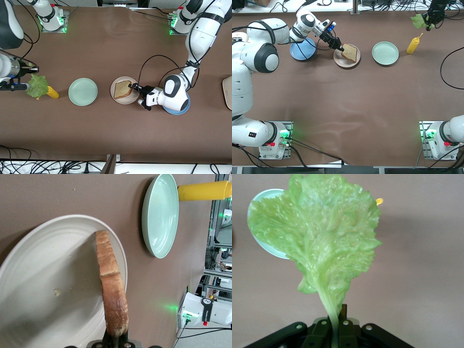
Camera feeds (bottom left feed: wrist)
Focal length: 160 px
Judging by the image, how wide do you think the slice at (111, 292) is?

1.6 centimetres.

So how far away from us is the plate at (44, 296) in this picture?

18.1 centimetres.

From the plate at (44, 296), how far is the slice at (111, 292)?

10.5 centimetres.

